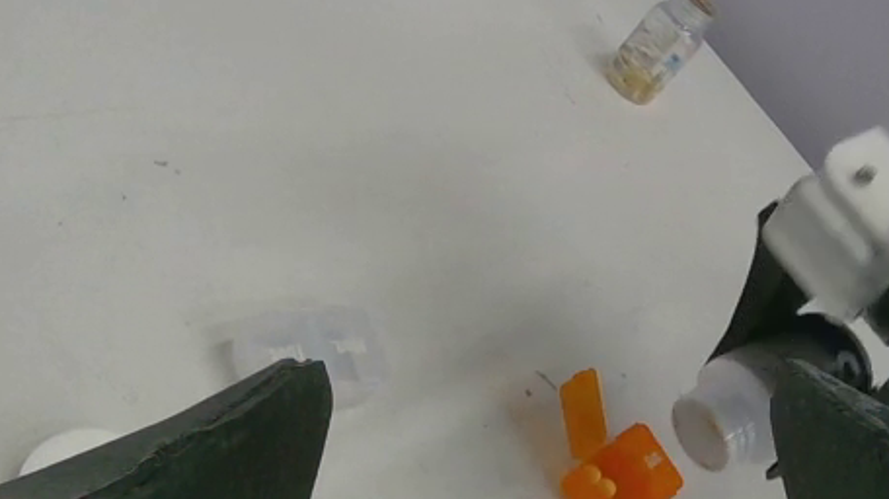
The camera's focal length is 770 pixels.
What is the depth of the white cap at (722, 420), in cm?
33.0
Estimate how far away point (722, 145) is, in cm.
69.0
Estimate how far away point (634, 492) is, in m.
0.37
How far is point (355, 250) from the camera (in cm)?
38.9
